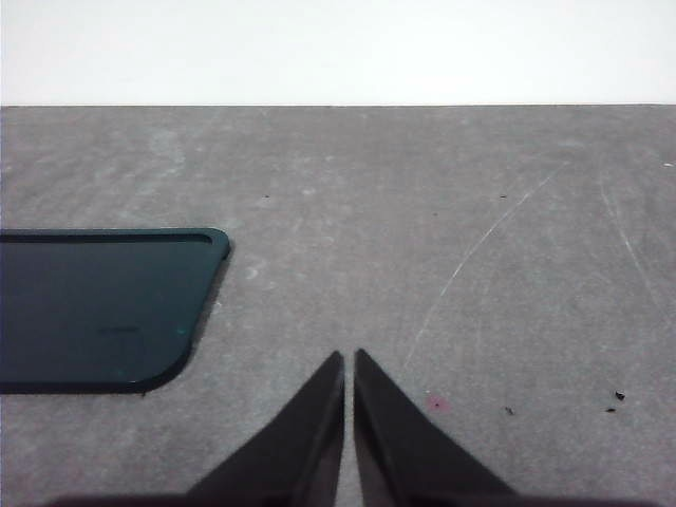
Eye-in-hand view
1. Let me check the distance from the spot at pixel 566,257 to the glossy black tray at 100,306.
I'd say 33.5 cm.
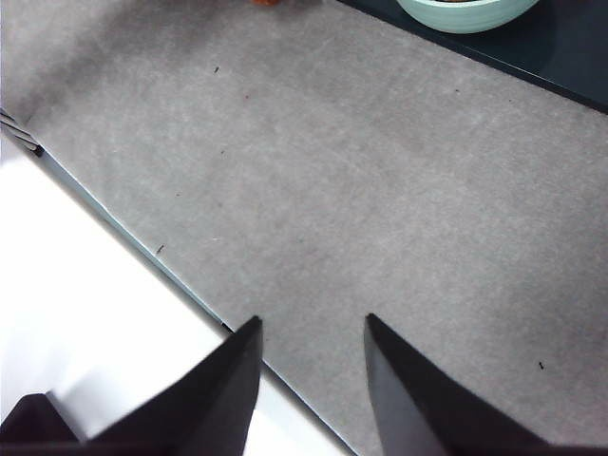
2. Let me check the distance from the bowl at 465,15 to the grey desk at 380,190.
I'd say 11.4 cm.
